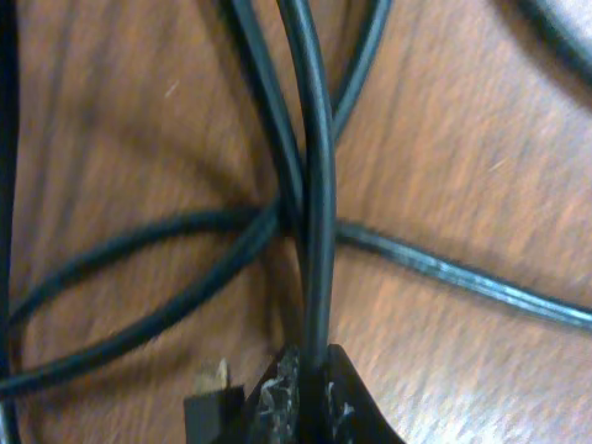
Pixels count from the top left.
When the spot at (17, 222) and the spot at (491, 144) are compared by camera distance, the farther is the spot at (17, 222).
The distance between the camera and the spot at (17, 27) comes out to 104 millimeters.
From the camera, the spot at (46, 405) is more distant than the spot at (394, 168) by 24 millimeters.
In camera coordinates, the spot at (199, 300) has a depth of 103 millimeters.
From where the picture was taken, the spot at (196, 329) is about 108 millimeters away.
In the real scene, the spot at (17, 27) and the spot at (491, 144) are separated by 120 millimeters, point to point.
